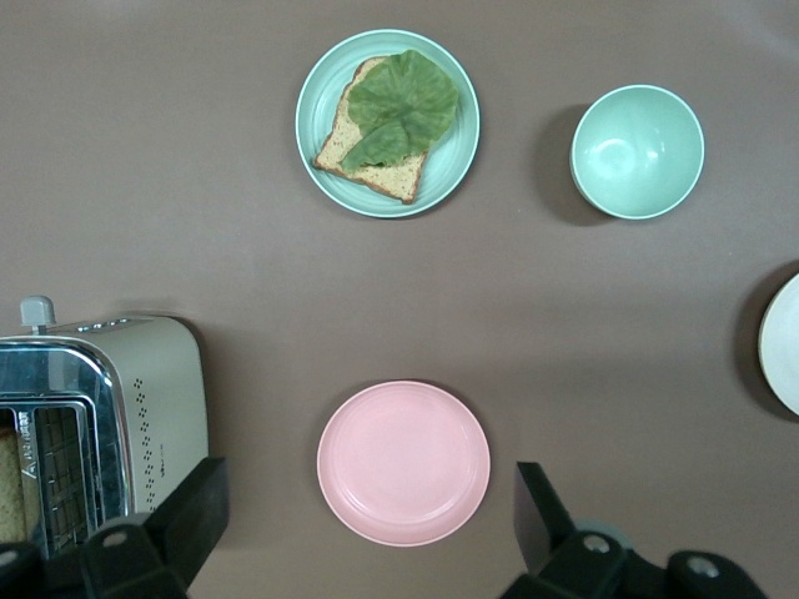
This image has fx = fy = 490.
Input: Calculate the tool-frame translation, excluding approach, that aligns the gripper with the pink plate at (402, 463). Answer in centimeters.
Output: right: 0.9 centimeters, then down: 16.1 centimeters
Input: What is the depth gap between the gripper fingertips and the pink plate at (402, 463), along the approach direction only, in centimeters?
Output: roughly 39.5 centimeters
